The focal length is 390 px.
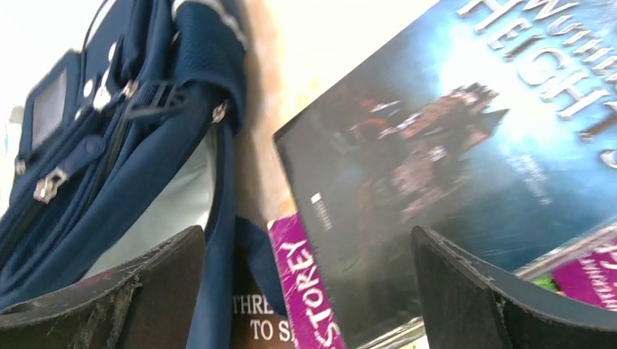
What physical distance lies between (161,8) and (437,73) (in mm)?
232

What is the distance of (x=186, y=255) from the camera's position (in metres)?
0.125

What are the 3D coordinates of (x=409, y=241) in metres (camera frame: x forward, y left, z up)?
(0.180, -0.047, -0.032)

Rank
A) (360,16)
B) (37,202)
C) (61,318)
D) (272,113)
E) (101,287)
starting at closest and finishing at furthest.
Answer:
1. (61,318)
2. (101,287)
3. (37,202)
4. (360,16)
5. (272,113)

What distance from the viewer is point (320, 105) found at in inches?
9.61

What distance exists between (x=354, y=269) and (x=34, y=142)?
42.9 centimetres

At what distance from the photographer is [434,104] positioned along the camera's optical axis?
0.195 meters

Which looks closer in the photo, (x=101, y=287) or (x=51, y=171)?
(x=101, y=287)

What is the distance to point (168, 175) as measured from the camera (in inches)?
9.74

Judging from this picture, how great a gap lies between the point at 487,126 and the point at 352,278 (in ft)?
0.318

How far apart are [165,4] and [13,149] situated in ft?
1.552

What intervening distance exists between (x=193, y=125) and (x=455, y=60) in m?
0.169

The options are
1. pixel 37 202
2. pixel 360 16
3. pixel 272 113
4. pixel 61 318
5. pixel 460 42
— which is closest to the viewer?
pixel 61 318

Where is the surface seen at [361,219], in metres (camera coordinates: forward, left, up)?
(0.199, -0.028, -0.023)

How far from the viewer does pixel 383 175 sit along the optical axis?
19.9cm

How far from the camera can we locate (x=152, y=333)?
0.099 meters

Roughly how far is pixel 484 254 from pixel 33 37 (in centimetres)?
68.3

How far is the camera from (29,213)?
219 millimetres

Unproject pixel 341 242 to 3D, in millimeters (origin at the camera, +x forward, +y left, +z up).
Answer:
(202, -17, -36)

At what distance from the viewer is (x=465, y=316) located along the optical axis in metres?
0.094

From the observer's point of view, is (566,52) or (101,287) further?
(566,52)

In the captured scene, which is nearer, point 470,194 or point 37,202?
point 470,194

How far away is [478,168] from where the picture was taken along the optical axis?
17.1 centimetres
